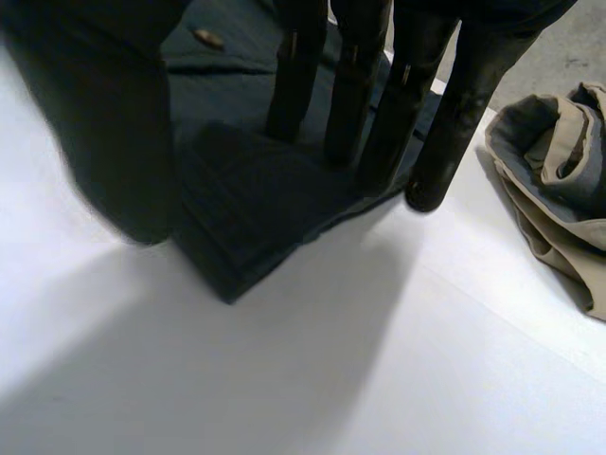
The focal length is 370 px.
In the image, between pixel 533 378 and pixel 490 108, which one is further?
pixel 490 108

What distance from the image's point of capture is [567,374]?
185 mm

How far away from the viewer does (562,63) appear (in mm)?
549

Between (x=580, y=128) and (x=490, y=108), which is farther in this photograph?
(x=490, y=108)

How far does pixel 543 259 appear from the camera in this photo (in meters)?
0.234

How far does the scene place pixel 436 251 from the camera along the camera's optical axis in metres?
0.212

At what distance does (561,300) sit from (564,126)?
13.1 cm

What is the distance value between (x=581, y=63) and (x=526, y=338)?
0.542 metres

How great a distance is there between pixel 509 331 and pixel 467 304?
2.5 centimetres

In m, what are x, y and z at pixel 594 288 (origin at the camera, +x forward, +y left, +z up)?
(0.204, -0.163, -0.035)

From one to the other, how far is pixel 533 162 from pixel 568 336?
195 mm

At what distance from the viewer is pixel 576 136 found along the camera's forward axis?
0.264m

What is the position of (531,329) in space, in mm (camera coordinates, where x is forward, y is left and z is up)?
(196, -123, -56)

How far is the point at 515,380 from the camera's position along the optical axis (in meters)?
0.173

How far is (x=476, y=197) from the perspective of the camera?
0.270m

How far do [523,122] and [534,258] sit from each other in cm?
15.5

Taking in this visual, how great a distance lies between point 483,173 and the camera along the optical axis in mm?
301

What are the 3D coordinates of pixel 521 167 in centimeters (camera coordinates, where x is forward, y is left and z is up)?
(30.9, -18.5, 4.8)

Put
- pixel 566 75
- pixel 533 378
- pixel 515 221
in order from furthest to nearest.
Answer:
1. pixel 566 75
2. pixel 515 221
3. pixel 533 378

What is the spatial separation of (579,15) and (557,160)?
0.411 meters

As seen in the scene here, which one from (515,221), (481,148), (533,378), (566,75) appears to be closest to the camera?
(533,378)

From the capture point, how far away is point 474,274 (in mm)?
210

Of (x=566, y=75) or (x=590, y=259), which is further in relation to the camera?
(x=566, y=75)
